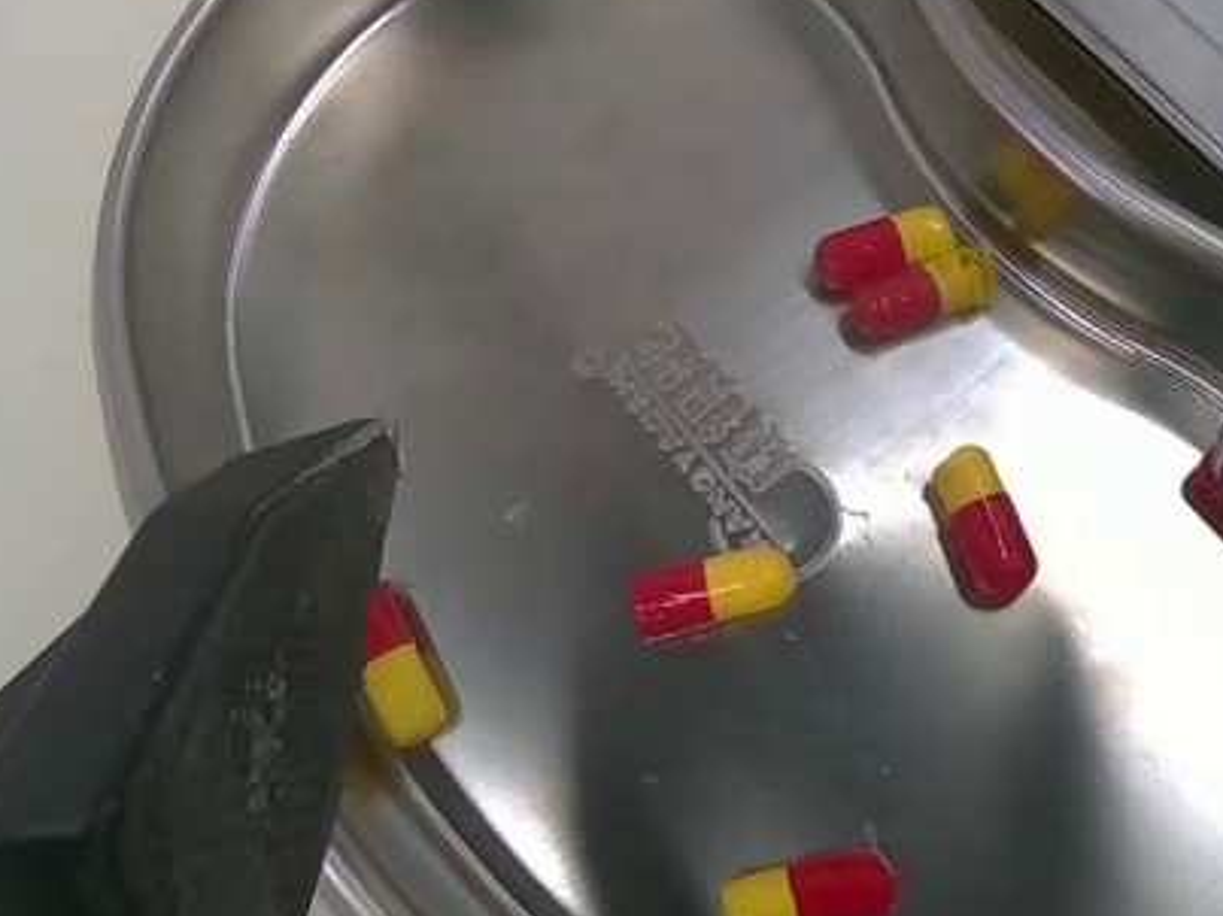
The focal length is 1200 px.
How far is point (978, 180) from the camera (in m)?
0.153
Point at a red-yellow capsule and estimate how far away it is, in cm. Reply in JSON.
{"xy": [751, 580], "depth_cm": 14.3}
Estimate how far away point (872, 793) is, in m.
0.136
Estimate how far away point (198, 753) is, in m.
0.062
